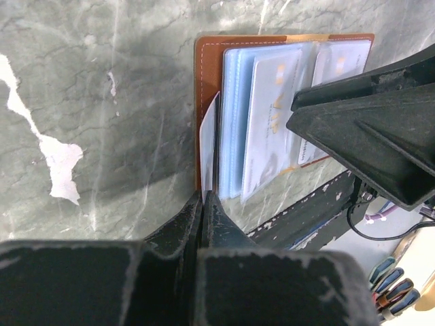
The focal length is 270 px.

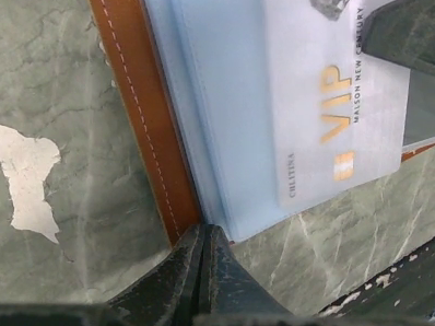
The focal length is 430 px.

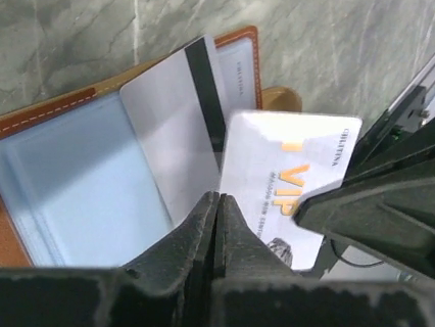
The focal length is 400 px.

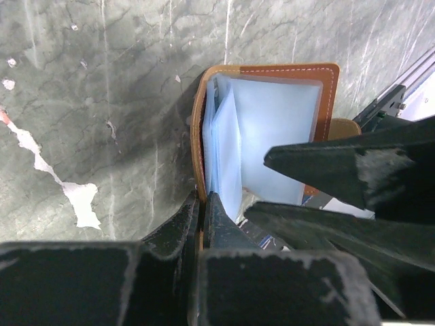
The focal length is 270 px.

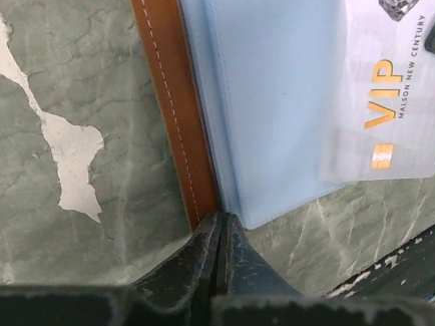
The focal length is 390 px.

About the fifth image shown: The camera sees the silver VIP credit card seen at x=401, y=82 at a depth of 15 centimeters.
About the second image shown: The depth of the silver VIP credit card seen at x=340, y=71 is 14 centimeters.
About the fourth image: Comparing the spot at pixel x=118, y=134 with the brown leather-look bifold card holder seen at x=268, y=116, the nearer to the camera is the spot at pixel x=118, y=134.
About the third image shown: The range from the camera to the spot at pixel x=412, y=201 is 17 centimeters.
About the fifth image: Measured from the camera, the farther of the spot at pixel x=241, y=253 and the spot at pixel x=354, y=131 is the spot at pixel x=354, y=131.
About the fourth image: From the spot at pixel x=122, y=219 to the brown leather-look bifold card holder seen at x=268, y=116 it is 12 centimeters.
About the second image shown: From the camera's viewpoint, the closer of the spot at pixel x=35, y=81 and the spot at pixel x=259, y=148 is the spot at pixel x=35, y=81.
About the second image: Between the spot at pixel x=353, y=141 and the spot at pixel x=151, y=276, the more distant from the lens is the spot at pixel x=353, y=141.
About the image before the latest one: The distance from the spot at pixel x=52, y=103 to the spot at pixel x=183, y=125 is 8 centimeters.
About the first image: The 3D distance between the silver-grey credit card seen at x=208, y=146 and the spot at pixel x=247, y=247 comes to 9 centimeters.
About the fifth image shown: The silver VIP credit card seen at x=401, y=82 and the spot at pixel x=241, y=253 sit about 9 centimeters from each other.
